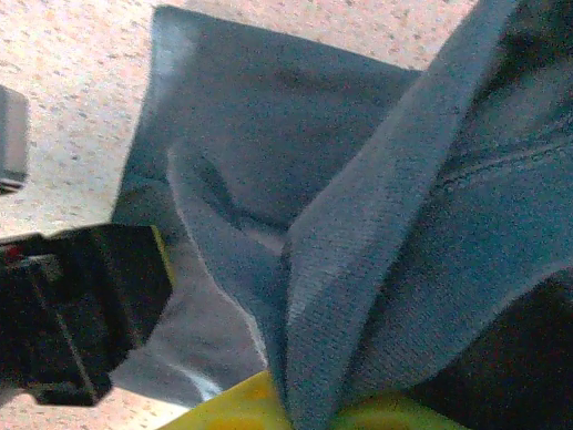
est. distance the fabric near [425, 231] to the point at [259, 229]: 6.6 inches
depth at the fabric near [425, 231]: 3.0 inches
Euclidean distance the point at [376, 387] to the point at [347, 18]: 8.5 inches
